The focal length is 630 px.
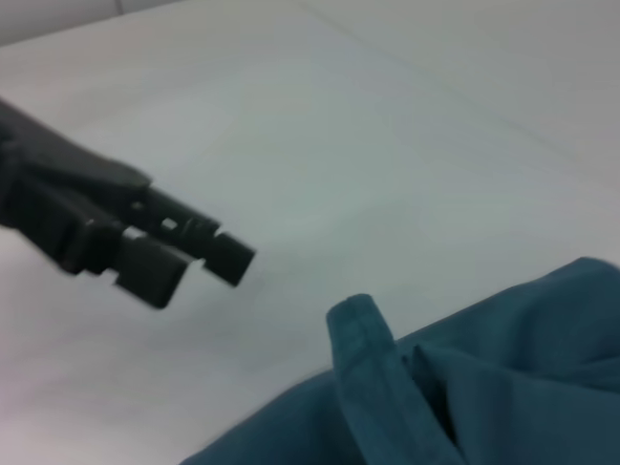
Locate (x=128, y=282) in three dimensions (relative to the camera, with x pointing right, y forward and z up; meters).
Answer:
(-0.074, 0.262, -0.021)

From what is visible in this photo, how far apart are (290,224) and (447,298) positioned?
0.117 m

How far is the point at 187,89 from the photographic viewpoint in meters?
0.580

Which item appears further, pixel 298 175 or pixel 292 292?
pixel 298 175

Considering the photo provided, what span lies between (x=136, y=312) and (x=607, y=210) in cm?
30.1

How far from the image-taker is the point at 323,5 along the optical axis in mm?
711

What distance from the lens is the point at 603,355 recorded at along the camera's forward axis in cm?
29.9

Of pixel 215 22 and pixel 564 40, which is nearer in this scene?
pixel 564 40

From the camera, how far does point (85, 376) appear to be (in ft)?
1.115

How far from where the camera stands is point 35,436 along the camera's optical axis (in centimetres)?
31.3

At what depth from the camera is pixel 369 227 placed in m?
0.414

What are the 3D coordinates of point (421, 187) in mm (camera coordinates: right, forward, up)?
(78, 443, 32)

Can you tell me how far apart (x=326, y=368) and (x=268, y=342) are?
0.037m

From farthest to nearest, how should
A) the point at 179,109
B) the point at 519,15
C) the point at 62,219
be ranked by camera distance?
the point at 519,15, the point at 179,109, the point at 62,219

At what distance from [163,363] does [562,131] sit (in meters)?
0.338

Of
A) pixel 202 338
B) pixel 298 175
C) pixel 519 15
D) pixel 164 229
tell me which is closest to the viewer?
pixel 164 229

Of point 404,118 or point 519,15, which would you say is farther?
point 519,15

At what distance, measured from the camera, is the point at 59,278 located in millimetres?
397

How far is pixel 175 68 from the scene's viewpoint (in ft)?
2.016

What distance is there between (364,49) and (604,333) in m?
0.397

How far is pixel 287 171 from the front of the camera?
0.469 metres

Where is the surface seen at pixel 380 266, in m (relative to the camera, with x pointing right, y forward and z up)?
(0.043, 0.386, -0.020)

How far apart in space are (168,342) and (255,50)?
1.218 ft
